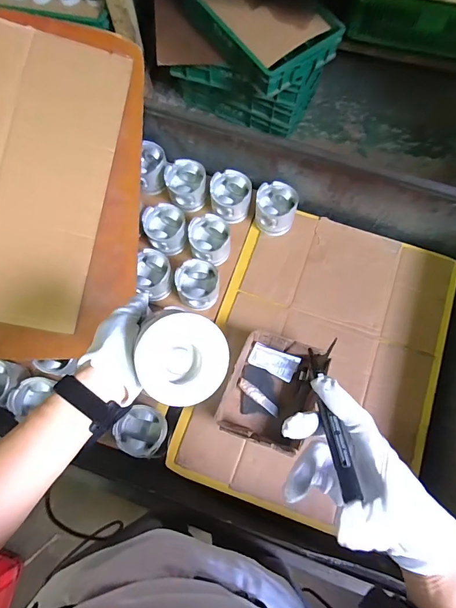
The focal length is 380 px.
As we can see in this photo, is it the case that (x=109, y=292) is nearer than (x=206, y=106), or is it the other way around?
(x=109, y=292)

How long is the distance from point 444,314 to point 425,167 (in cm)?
87.0

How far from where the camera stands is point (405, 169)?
1.488 metres

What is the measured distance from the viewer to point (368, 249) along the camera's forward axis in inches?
34.86

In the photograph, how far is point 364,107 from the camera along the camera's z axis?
1612 mm

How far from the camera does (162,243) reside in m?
0.839

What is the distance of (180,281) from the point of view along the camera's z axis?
0.832m

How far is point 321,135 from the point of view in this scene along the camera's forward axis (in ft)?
5.138

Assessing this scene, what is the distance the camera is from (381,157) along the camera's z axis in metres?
1.483

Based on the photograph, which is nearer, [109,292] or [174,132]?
[109,292]

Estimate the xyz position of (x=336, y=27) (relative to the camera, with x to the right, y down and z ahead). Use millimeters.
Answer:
(344, -881, 1245)

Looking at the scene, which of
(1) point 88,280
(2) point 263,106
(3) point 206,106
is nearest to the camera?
(1) point 88,280

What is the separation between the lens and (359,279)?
2.851 feet

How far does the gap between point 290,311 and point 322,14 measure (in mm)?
1034

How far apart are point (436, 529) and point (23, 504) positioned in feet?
1.154

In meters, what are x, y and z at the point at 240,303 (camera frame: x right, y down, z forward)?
(0.027, 0.000, 0.857)

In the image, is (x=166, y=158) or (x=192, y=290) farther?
(x=166, y=158)

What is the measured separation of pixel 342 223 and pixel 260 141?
280mm

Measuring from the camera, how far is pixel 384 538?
10.71 inches

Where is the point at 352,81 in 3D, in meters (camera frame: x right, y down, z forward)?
(0.514, -0.914, 1.600)

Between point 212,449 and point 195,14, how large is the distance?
1362mm

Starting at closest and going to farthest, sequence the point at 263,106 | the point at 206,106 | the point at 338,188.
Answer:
the point at 338,188, the point at 263,106, the point at 206,106

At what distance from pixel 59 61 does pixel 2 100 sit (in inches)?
5.38
